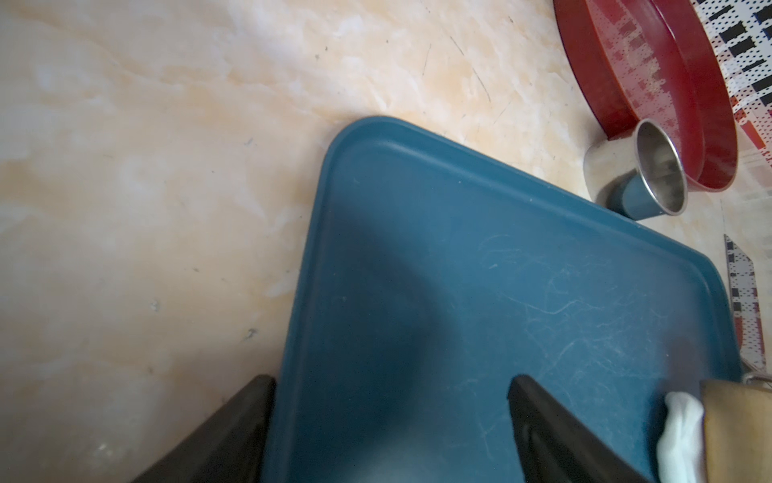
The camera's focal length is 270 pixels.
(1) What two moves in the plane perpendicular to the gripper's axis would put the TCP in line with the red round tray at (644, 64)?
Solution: The horizontal and vertical correction to target the red round tray at (644, 64) is 291 millimetres to the right and 115 millimetres up.
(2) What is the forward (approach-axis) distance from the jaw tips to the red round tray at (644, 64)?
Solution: The fingertips would draw even with the red round tray at (644, 64) after a forward move of 297 millimetres.
